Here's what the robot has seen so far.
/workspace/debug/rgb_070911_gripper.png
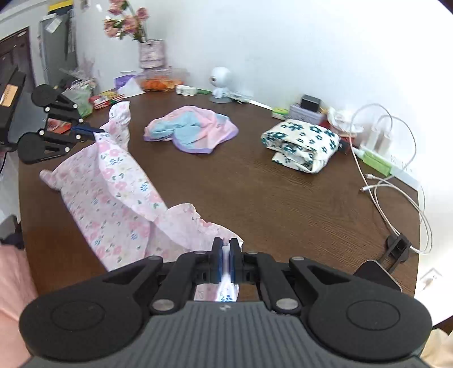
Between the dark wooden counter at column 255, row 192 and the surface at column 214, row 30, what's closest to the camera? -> dark wooden counter at column 255, row 192
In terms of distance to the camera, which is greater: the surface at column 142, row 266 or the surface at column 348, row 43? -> surface at column 348, row 43
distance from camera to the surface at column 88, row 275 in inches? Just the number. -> 9.2
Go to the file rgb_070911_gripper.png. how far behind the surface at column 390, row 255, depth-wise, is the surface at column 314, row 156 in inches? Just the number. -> 5.8
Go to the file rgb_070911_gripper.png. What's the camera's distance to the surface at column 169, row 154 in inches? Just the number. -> 18.0
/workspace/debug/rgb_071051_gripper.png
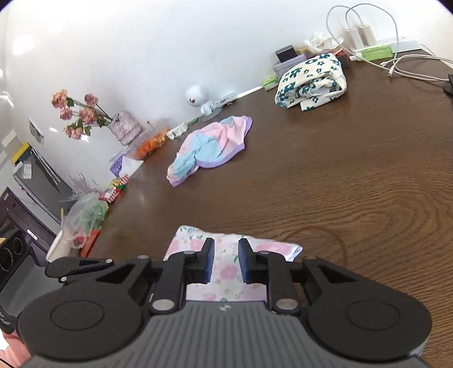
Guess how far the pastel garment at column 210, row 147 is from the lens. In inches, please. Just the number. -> 18.5
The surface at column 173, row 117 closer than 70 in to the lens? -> yes
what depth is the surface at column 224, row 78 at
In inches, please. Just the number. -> 26.4
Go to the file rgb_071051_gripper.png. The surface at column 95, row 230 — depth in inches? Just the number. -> 24.7
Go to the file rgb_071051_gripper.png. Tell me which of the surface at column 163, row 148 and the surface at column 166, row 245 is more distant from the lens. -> surface at column 163, row 148
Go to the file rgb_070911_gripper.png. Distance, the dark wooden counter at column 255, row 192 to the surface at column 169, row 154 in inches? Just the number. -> 8.5
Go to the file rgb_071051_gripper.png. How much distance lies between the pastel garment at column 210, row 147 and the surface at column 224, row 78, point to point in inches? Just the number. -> 14.3
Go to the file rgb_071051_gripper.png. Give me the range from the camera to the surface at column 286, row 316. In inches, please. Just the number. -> 1.9
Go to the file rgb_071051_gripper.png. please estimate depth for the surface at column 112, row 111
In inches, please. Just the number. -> 38.8
